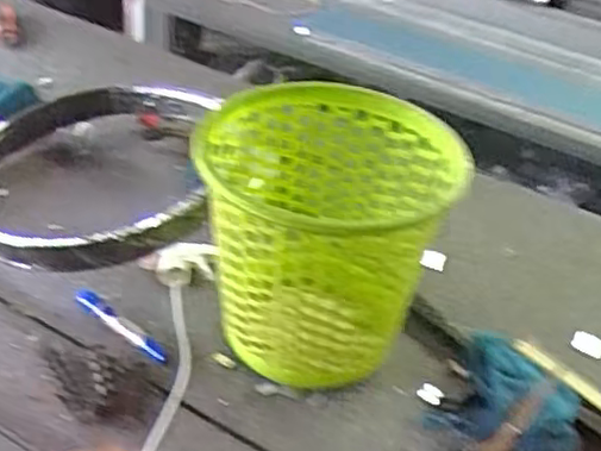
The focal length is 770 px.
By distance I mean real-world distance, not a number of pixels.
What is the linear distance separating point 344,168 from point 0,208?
1.388 ft

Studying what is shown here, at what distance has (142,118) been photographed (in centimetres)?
101.9

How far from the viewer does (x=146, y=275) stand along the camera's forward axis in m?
0.860

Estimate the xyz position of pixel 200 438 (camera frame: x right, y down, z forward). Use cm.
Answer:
(-9.4, 20.2, 73.1)

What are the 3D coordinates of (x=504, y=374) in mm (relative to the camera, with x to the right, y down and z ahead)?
(209, 153, 782)

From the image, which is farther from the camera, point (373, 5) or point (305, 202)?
point (373, 5)

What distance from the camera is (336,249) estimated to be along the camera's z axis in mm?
622

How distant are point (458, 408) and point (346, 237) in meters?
0.264

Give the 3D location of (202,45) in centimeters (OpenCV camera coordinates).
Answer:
(-21.1, -38.8, 166.3)

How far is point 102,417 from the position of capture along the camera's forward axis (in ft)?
2.379

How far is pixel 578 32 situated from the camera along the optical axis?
1.631 m

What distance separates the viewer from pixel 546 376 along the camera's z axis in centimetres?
78.3

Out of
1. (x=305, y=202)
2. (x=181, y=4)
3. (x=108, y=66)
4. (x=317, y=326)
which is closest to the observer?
(x=317, y=326)

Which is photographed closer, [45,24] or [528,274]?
[528,274]

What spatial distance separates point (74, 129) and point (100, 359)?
1.261 feet

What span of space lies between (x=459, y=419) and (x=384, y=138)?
0.954ft

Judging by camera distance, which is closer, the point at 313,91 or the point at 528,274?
the point at 313,91

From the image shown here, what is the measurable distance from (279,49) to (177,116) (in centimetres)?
67.2

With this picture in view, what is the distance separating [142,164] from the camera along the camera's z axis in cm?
102.9

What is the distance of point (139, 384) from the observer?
0.754m

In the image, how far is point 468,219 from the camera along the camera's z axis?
1030mm

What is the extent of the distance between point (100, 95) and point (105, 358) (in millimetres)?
413

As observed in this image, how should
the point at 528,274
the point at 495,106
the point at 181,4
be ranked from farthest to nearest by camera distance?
the point at 181,4 → the point at 495,106 → the point at 528,274
